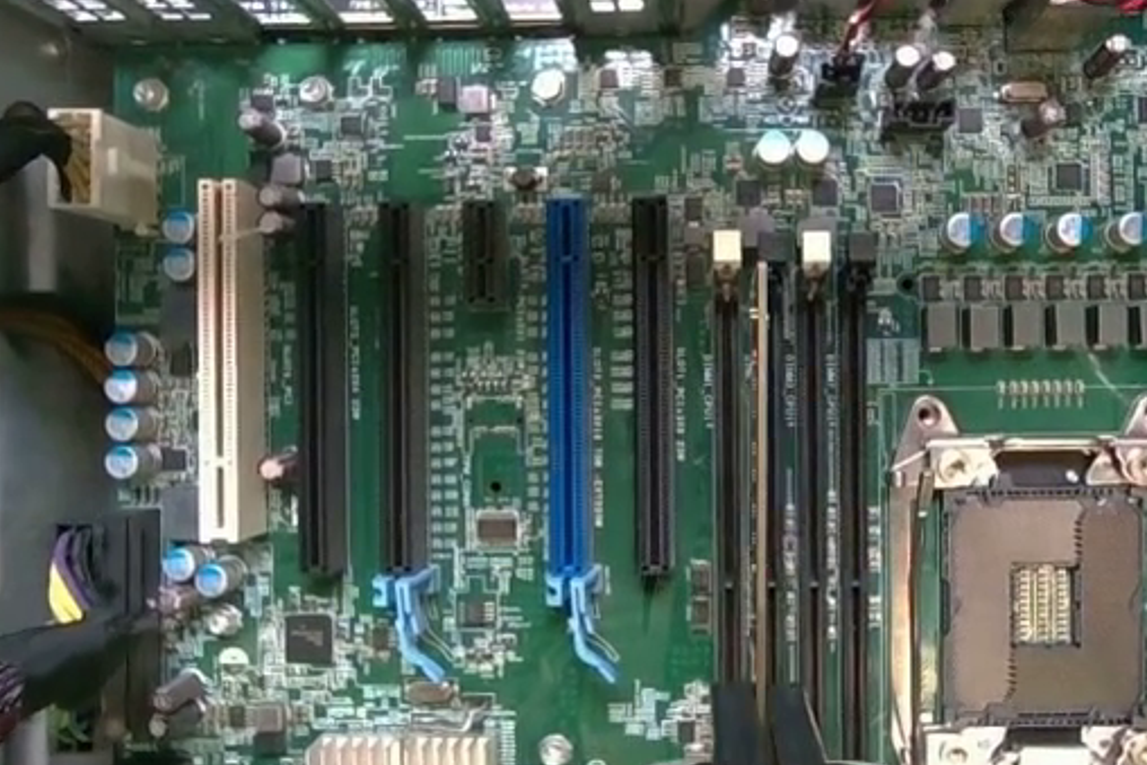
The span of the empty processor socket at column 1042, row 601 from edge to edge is 49 mm.
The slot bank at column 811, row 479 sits 218 mm from the camera.
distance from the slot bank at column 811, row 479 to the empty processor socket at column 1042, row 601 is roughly 65 mm
